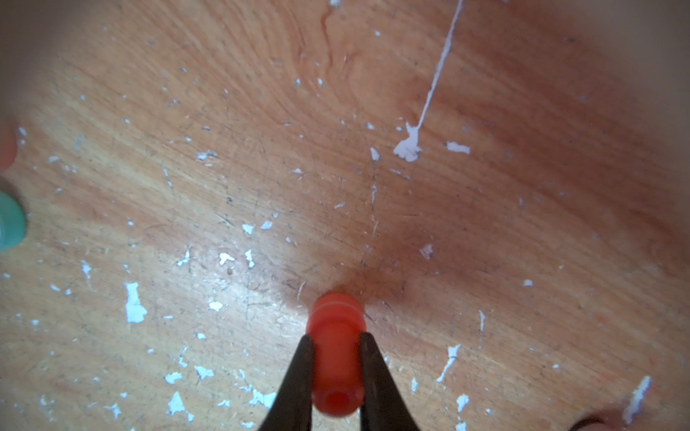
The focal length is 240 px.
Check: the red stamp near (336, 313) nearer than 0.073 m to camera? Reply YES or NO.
NO.
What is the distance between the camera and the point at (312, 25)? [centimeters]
Roughly 9.1 cm.
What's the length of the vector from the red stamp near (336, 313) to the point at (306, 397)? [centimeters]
They're about 3.4 cm apart.
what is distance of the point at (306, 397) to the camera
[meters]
The depth is 0.067 m.
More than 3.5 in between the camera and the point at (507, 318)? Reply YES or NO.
YES.
